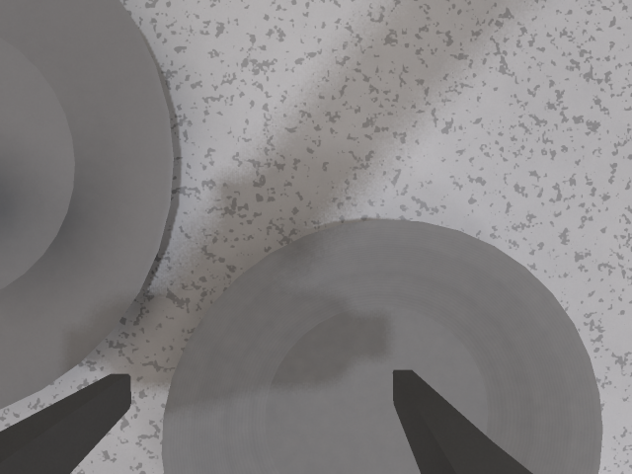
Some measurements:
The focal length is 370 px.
The distance from the camera to the plate at (341, 346) comes out to 18.4 cm.
The distance from the camera to point (36, 401) comes out to 18.2 cm.
The vector from point (528, 218) to the plate at (341, 346) has a length of 11.5 cm.
